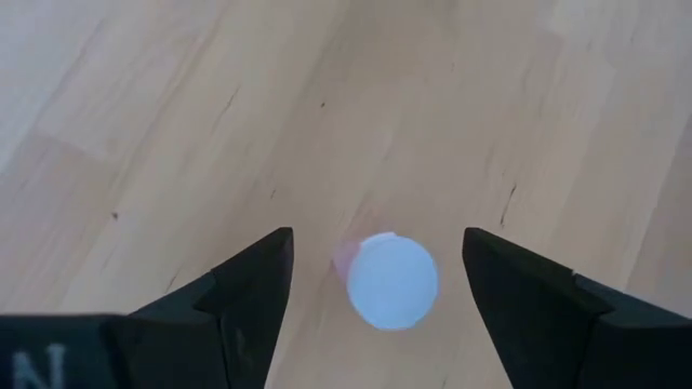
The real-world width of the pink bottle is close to 3 centimetres.
